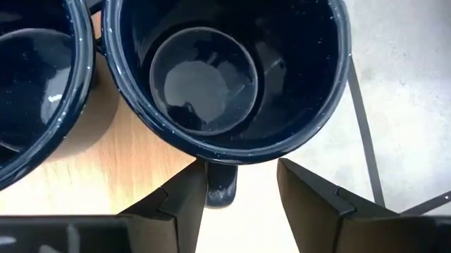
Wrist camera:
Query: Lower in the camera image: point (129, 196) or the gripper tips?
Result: In the camera image, point (129, 196) appears lower than the gripper tips.
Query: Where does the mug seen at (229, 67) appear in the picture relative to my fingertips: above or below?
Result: The mug seen at (229, 67) appears above the fingertips in the picture.
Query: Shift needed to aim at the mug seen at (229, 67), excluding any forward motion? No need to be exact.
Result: 8 mm left and 42 mm up.
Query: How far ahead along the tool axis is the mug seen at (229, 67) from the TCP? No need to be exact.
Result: Something like 44 mm.
